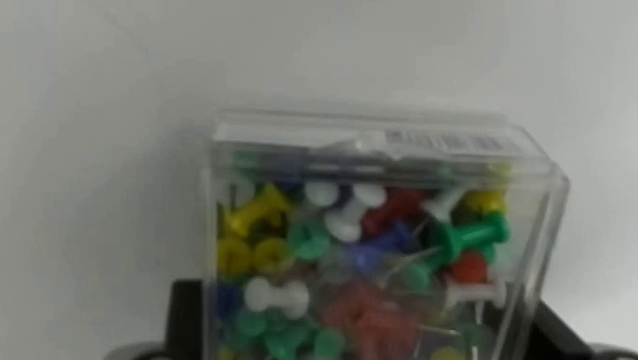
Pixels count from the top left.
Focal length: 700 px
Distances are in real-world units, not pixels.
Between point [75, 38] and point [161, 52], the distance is 0.02 m.
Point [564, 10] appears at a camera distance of 0.15 m.
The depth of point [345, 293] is 0.16 m.
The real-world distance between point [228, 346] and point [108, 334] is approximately 0.05 m.
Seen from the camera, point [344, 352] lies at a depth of 0.16 m.
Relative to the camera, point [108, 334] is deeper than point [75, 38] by 0.04 m.
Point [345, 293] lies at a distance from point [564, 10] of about 0.07 m.
